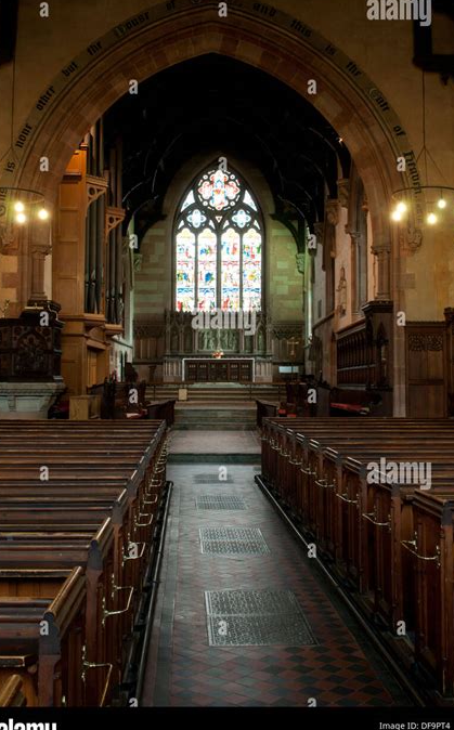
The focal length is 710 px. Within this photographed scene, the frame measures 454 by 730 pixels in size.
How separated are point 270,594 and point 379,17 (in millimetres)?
11182

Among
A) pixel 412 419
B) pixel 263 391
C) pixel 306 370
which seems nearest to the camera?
pixel 412 419

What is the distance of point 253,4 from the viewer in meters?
12.5

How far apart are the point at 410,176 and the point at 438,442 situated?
288 inches

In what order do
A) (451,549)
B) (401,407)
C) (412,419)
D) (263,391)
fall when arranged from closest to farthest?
(451,549) → (412,419) → (401,407) → (263,391)

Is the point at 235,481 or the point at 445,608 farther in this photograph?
the point at 235,481

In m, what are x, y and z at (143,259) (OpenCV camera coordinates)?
(-3.09, -3.92, 26.21)

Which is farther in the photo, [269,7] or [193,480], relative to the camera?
[269,7]

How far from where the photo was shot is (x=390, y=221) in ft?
41.0

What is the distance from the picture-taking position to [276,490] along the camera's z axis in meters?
8.33

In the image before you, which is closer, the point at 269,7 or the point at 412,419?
the point at 412,419

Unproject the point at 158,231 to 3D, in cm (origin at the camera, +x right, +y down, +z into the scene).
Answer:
(-254, -498, 2626)

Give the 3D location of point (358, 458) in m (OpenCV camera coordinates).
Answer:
(0.91, 0.65, 4.95)

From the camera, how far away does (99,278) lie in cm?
1582

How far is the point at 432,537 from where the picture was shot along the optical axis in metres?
3.19

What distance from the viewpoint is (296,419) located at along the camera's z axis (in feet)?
30.3

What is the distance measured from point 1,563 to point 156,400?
17.3m

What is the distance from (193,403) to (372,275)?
6340mm

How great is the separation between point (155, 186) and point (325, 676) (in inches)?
912

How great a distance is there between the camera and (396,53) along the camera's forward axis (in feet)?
40.9

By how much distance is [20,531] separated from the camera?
8.68 ft

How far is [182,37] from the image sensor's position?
12825 mm

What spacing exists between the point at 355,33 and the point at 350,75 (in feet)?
2.58
